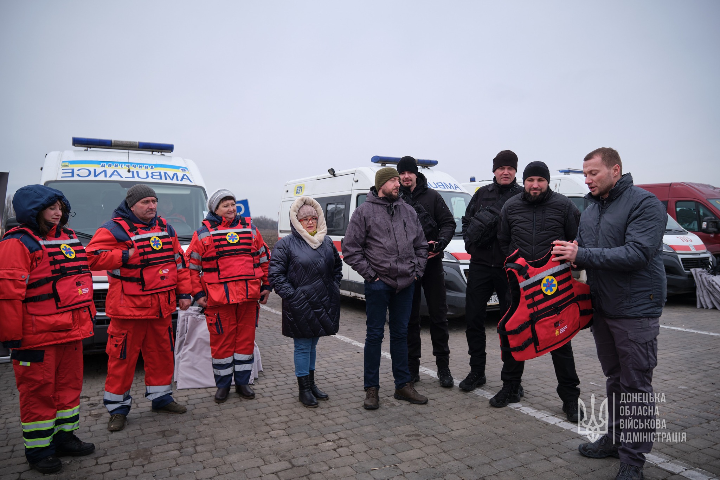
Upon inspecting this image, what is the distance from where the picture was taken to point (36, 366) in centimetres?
321

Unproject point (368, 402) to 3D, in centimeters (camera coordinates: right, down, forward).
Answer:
(8, 149, 426)

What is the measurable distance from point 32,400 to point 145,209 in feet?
5.43

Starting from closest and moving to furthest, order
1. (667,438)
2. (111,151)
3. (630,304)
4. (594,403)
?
1. (630,304)
2. (667,438)
3. (594,403)
4. (111,151)

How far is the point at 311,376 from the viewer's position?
453 centimetres

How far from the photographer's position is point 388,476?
306 centimetres

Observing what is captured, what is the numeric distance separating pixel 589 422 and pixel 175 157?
6126mm

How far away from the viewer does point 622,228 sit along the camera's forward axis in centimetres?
299

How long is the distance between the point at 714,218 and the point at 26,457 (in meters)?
12.1

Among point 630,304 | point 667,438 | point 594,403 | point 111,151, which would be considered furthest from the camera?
point 111,151

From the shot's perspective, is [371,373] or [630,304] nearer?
[630,304]

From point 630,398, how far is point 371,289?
7.07 feet

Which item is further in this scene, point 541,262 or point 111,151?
point 111,151

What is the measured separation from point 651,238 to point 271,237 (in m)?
25.2

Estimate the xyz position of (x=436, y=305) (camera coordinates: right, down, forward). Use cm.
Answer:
(81, 69, 493)

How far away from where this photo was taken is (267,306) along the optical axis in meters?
10.3

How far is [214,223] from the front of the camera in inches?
178

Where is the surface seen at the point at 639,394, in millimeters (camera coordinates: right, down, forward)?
(1769, 977, 2939)

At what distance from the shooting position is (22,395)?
3217mm

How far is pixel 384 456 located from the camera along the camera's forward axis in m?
3.35

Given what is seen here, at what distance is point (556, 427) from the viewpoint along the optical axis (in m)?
3.76

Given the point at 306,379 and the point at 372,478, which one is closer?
the point at 372,478

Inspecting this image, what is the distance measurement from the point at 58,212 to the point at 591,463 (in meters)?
4.18
